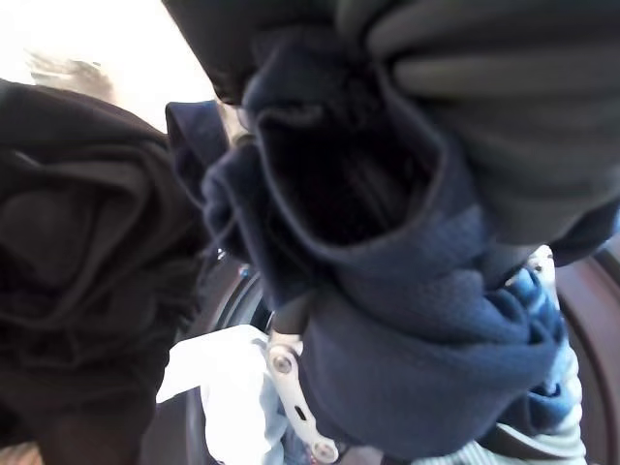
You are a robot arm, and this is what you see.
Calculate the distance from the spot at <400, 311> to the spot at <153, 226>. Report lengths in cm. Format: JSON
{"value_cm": 9.4}
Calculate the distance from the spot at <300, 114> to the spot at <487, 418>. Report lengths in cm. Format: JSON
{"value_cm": 8.2}
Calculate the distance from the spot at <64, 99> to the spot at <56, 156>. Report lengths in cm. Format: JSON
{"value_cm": 1.9}
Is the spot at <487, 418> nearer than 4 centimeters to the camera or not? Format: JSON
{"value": false}
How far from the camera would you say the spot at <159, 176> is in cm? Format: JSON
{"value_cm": 11.0}
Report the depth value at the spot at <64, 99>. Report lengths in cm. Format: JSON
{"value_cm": 10.2}
